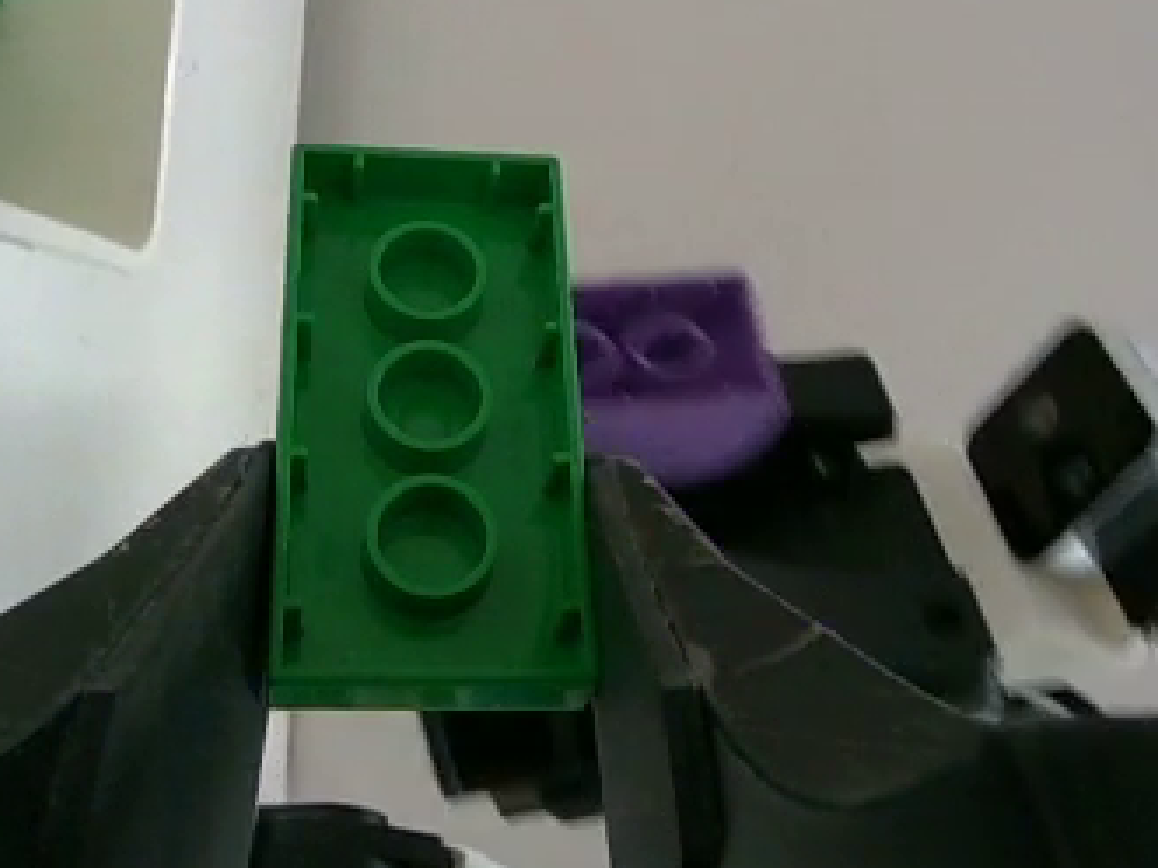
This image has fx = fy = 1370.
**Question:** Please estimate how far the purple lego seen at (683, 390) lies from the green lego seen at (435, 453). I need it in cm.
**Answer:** 13.1

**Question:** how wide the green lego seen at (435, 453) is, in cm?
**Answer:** 3.1

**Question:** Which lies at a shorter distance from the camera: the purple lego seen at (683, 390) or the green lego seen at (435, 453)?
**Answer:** green lego

